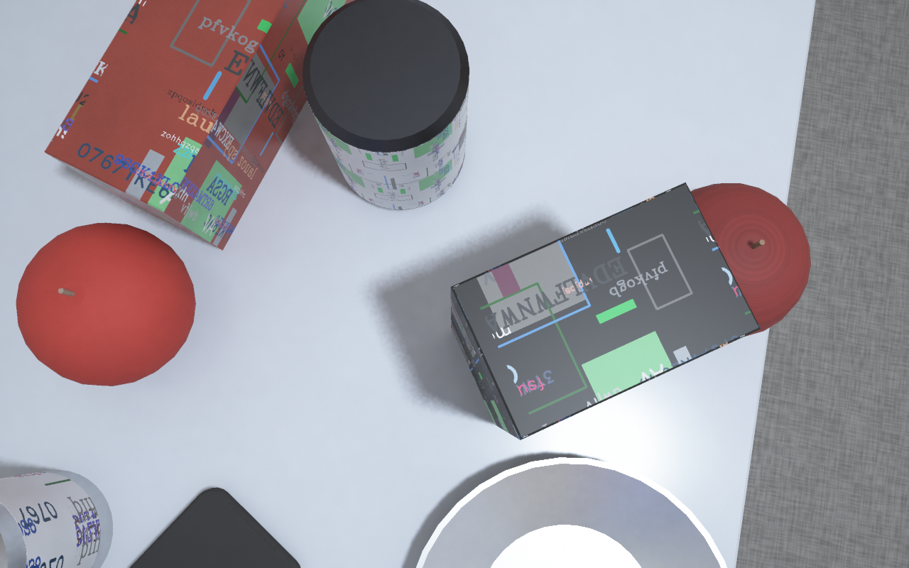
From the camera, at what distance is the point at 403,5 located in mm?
334

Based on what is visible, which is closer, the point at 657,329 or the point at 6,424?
the point at 657,329

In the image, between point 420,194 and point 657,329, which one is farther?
point 420,194

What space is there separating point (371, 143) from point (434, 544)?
0.667 ft

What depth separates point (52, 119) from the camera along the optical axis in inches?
17.33

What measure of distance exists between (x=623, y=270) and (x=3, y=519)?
277 mm

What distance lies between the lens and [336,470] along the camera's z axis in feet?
1.35

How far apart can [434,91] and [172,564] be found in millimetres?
278

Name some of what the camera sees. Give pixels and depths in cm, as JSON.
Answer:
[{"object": "box", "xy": [598, 312], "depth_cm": 26.7}]

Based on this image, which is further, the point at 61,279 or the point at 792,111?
the point at 792,111

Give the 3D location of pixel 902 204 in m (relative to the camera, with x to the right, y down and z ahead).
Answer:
(0.665, -0.117, 1.118)

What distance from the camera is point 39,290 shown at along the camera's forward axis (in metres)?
0.35

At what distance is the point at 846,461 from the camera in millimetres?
1061

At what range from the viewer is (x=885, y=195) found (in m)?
1.12

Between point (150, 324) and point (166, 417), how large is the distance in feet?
0.26

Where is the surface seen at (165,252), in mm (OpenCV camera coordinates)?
(-145, -16, 379)

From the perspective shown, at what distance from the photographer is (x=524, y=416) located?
26.2 cm

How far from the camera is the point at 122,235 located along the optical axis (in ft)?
1.20
